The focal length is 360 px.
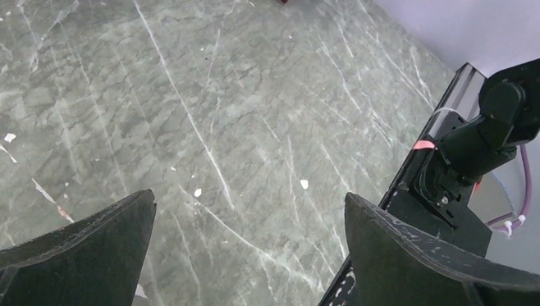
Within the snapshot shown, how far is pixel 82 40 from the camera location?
12.72 inches

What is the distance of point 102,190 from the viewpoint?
259 millimetres

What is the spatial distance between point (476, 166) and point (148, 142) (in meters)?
0.362

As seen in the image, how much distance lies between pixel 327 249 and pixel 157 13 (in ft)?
0.992

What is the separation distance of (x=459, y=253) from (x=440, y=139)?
1.384 feet

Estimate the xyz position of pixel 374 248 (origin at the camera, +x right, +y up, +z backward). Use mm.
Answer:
(32, -29, -109)

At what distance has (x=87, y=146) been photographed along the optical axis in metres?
0.272

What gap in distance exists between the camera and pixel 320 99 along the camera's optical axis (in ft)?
1.384

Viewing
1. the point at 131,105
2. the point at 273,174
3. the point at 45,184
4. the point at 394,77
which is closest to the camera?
the point at 45,184

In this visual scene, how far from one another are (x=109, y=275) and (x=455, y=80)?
642mm

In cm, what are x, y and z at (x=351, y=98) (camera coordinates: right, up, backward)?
(10.3, 6.9, -45.0)

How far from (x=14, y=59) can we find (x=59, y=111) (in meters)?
0.061

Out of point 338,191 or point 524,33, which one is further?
point 524,33

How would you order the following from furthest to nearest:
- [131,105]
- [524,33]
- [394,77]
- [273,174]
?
[524,33] > [394,77] > [273,174] > [131,105]

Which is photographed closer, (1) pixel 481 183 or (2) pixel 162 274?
(2) pixel 162 274

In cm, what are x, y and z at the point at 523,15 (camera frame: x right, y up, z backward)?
(40.8, 22.2, -57.5)

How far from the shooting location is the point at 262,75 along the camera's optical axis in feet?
1.316

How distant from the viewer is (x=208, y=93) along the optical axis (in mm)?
353

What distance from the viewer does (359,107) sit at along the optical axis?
1.465ft

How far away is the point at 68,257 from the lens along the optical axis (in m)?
0.083

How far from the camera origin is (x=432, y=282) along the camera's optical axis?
2.86 inches

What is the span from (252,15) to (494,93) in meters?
0.292

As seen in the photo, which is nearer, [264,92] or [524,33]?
[264,92]
